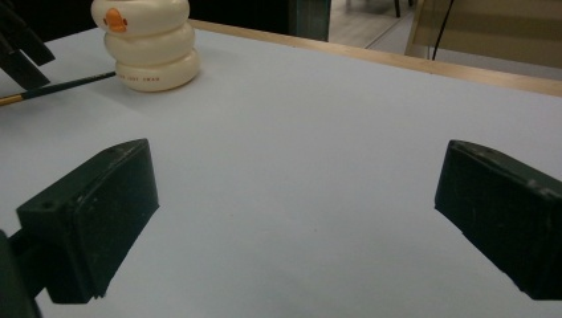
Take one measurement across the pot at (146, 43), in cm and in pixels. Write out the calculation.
Physical size: about 9.6 cm
Edge pixels: (105, 46), (194, 46)
Size in the image = 194 - 105 = 89 px
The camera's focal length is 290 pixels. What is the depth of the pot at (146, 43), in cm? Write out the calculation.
Depth = focal length * physical size / size in the image = 290 * 9.6 / 89 = 31.3 cm
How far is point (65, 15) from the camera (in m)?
0.861
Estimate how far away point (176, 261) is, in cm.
17.8
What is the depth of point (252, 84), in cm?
35.7
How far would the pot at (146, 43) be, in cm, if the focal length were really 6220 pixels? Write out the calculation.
Depth = focal length * physical size / size in the image = 6220 * 9.6 / 89 = 670.9 cm
